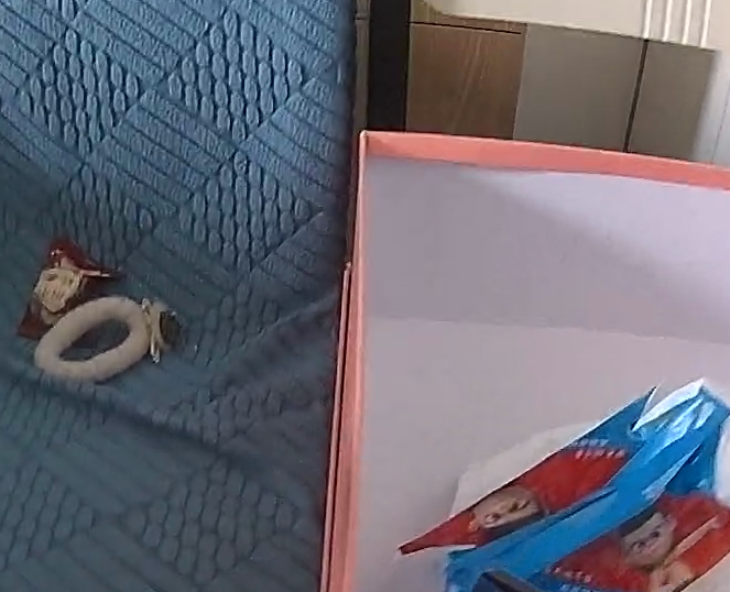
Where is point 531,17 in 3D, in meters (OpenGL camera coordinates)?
(0.090, 0.145, -0.404)

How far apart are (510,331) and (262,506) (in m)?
0.177

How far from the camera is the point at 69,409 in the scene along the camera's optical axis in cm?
40.4

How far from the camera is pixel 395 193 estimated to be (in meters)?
0.417

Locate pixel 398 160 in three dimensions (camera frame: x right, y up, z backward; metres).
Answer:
(0.018, 0.068, -0.408)

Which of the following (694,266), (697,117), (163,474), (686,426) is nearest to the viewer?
(686,426)

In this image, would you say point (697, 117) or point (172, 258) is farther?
point (697, 117)

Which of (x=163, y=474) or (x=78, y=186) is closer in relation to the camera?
(x=163, y=474)

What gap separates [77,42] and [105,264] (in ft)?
0.444

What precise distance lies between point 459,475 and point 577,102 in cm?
107.7

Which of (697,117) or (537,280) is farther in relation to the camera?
(697,117)

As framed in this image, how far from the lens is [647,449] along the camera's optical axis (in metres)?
0.260

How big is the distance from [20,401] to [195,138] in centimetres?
17.2

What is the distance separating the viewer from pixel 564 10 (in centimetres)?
40.1

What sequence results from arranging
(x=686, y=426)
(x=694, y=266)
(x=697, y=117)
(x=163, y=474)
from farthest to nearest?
(x=697, y=117), (x=694, y=266), (x=163, y=474), (x=686, y=426)

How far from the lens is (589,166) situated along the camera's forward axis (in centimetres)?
41.6

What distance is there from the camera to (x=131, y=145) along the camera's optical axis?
43.7cm

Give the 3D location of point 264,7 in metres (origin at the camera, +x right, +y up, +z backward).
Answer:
(-0.046, 0.148, -0.396)

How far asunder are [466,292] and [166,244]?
172 millimetres

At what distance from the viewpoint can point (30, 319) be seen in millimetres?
445

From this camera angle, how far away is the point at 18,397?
408mm

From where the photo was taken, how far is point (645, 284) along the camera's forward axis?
0.451m
